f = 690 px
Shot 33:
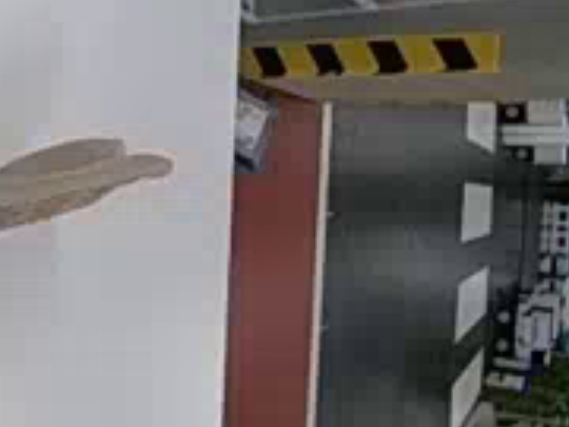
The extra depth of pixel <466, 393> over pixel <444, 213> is 1.57 meters.
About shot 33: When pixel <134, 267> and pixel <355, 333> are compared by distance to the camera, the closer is pixel <134, 267>.
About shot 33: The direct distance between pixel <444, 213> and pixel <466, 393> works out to 2.48 meters.
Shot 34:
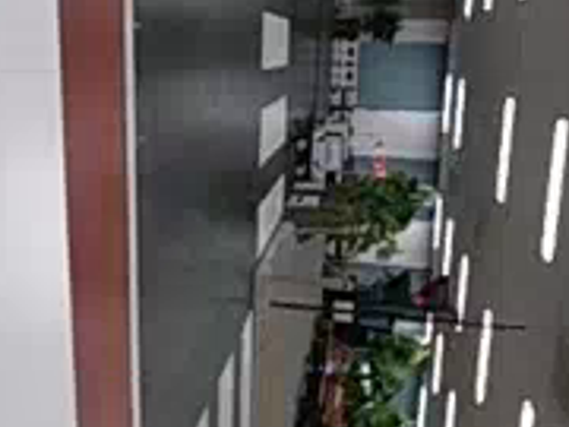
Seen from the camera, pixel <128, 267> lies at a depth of 3.28 meters.
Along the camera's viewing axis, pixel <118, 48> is 2.94 meters out.
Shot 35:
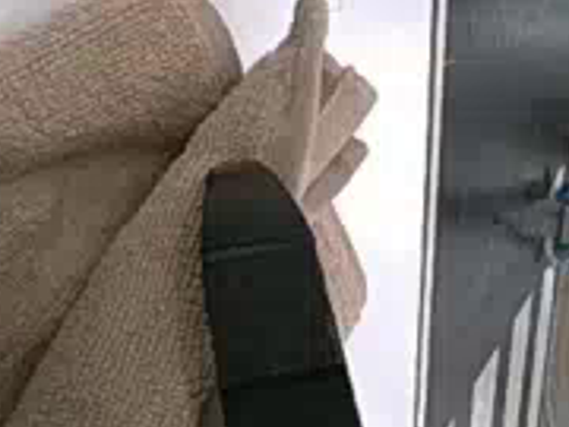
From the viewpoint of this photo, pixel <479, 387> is 4.65 meters away.
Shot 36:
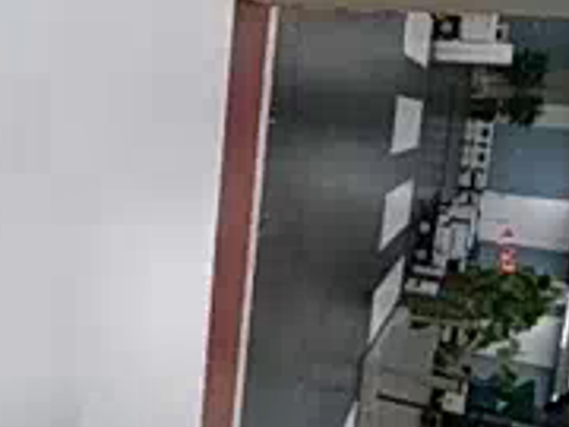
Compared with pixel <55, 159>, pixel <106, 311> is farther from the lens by 0.06 meters.
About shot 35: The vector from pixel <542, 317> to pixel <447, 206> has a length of 3.10 meters.
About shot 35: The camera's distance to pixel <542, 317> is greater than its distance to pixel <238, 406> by 6.02 meters.
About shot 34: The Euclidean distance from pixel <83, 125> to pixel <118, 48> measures 0.45 meters.
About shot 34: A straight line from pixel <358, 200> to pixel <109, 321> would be 6.70 meters long.
